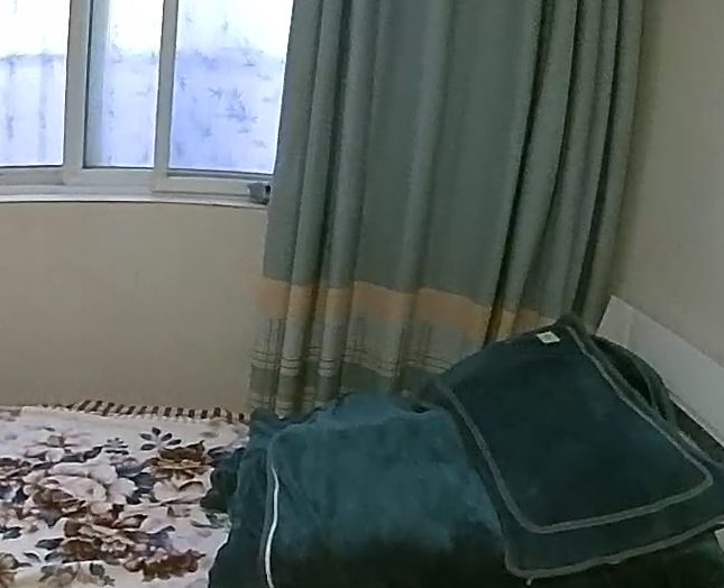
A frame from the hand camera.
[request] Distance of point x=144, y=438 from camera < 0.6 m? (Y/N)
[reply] N
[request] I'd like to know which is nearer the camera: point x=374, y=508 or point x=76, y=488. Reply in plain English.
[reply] Of point x=76, y=488 and point x=374, y=508, the one nearer the lens is point x=374, y=508.
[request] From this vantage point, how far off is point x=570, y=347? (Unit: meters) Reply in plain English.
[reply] Point x=570, y=347 has a depth from the camera of 1.32 m.
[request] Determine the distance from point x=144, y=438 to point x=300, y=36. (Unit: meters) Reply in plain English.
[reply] The vector from point x=144, y=438 to point x=300, y=36 has a length of 1.07 m.
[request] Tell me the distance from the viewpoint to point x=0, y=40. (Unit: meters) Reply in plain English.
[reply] In this image, the depth of point x=0, y=40 is roughly 1.72 m.
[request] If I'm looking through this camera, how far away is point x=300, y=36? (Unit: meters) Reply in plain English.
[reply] The camera is separated from point x=300, y=36 by 1.70 m.
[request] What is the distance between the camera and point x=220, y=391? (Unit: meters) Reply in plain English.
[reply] The camera is separated from point x=220, y=391 by 1.81 m.
